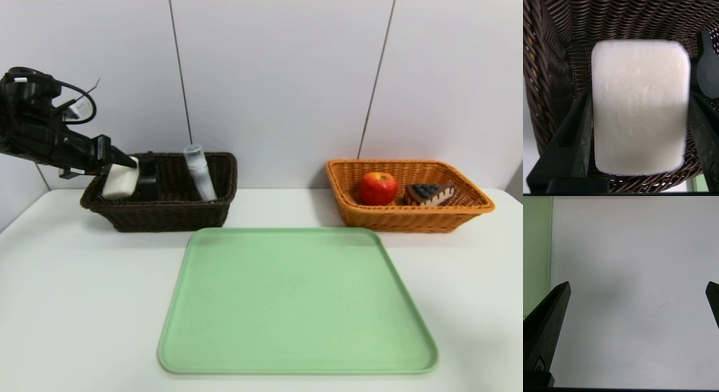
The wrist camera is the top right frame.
Along the viewing direction, how far away is the soap bar at (x=639, y=108)?
Answer: around 14.1 cm
what length is the soap bar at (x=639, y=108)
Answer: around 11.2 cm
Do you know how wide the soap bar at (x=639, y=108) is?
Answer: around 7.9 cm
